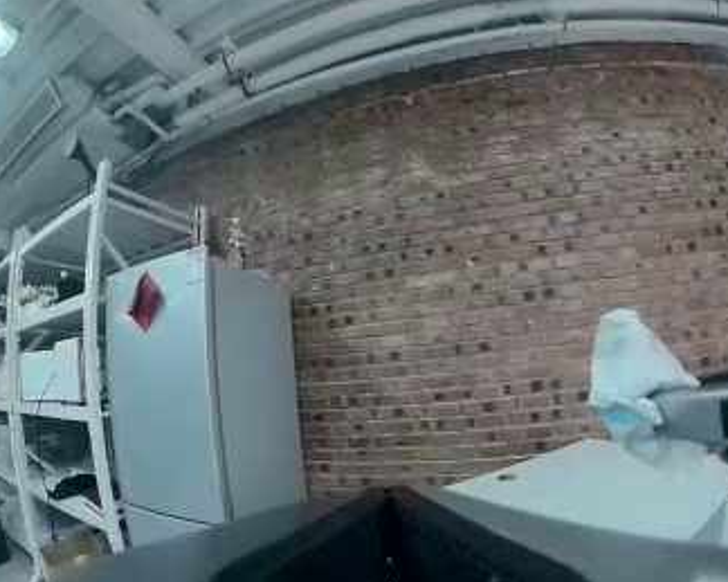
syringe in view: No
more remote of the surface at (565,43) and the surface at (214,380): The surface at (565,43)
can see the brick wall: Yes
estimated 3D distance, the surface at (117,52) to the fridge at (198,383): 189 cm
